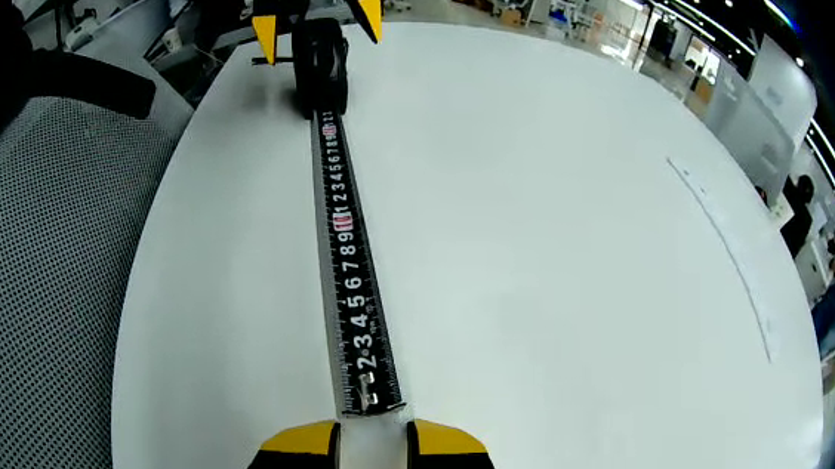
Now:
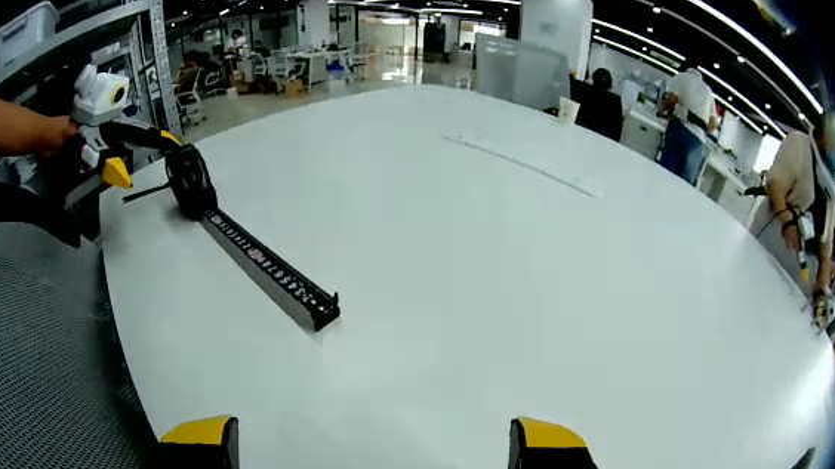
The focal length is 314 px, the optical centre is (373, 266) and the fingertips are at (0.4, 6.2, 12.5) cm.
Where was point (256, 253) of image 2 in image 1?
[344, 218]
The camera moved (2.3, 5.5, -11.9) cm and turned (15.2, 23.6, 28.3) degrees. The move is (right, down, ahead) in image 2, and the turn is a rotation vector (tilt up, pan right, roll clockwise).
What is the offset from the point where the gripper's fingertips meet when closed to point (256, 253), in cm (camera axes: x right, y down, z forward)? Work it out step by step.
Same point in image 1: (344, 218)
Lens distortion: small
Corrected for the turn = (344, 218) rotated by (-15.2, -23.6, -28.3) degrees = (203, 356)
Shift in y = 356 - 253 = 103 px
Pixels from centre = 356 - 266 = 90 px
Depth = (focal length * move down - pixels from centre * move ahead) / shift = (314 * 5.5 - 90 * (-11.9)) / 103 = (1727 - (-1071)) / 103 = 2798 / 103 = 27.2 cm
Right of the camera: about -10.6 cm
Down from the camera: about -1.2 cm
Offset = (right, down, depth) - fingertips = (-10.6, -1.2, 27.2) - (0.4, 6.2, 12.5) = (-11.0, -7.4, 14.7) cm
Between the fingers? no
